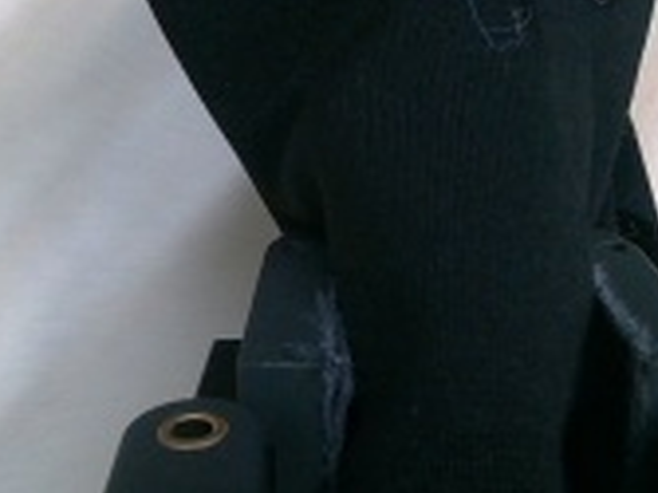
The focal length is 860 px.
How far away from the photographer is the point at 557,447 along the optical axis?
0.083m

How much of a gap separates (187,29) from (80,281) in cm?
9.1

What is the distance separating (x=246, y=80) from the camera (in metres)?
0.095

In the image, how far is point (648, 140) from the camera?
0.664 ft

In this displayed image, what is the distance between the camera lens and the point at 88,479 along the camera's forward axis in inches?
6.34

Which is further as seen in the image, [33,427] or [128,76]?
[128,76]

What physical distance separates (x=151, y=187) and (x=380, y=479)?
11.5 centimetres

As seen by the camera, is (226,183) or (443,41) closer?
(443,41)

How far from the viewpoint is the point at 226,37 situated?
0.094m

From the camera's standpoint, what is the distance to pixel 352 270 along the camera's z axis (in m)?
0.086

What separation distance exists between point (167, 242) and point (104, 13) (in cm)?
5.9

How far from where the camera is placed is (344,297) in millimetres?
86

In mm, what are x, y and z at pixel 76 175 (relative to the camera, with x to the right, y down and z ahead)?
(-53, -15, 183)

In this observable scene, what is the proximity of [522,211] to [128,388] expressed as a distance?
106 mm

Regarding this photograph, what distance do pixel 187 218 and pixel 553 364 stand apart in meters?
0.113

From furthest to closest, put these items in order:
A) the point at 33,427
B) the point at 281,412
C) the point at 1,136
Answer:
the point at 1,136 > the point at 33,427 > the point at 281,412

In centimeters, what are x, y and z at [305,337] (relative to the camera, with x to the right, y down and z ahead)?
(-0.2, 0.9, 8.3)

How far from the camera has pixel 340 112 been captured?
0.285ft

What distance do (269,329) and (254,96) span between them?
2.7 centimetres

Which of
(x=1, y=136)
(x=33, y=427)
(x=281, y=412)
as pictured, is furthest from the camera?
(x=1, y=136)

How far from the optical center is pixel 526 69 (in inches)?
3.35

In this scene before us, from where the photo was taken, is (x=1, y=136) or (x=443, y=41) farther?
(x=1, y=136)

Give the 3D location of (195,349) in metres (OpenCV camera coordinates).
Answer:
(-0.026, 0.020, 0.172)
